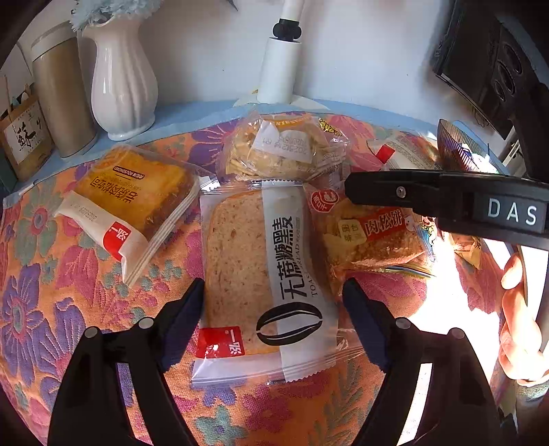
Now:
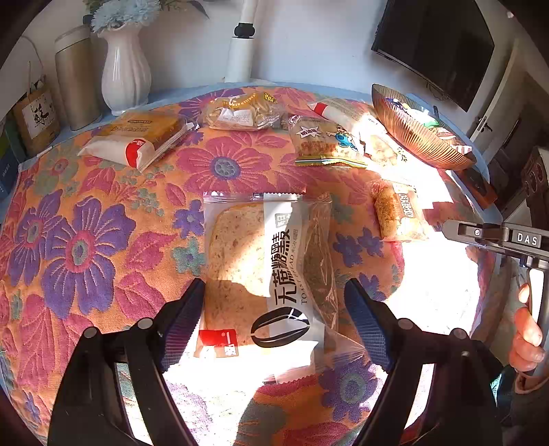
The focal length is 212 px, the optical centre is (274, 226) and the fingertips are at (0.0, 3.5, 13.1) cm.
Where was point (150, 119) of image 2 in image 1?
[143, 171]
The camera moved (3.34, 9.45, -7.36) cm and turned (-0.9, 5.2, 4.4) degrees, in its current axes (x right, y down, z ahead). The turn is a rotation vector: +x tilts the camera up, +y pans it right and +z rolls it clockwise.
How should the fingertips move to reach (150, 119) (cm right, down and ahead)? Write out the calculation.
Same point in image 1: (143, 171)
Lens distortion: too large to triangulate
Depth by eye ≈ 20.5 cm
Right of the camera ≈ -15.3 cm
Down from the camera ≈ -13.1 cm
From the fingertips = (right, down, depth) − fingertips = (-15.3, -13.1, 20.5) − (0.0, 3.5, 13.1) = (-15.3, -16.6, 7.4) cm
Is that point where the fingertips would close? no
